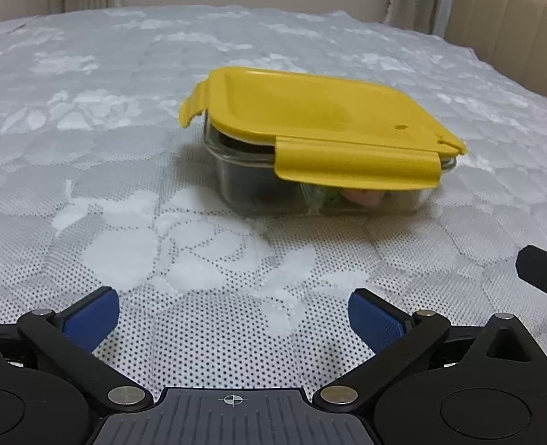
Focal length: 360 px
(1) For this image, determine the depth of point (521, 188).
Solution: 35.2 cm.
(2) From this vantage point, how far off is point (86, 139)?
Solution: 30.1 cm.
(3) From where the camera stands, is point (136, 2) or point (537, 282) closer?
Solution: Point (537, 282).
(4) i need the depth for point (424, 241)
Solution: 25.5 cm.
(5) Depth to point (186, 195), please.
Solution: 25.6 cm.
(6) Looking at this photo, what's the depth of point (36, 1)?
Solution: 130.8 cm.
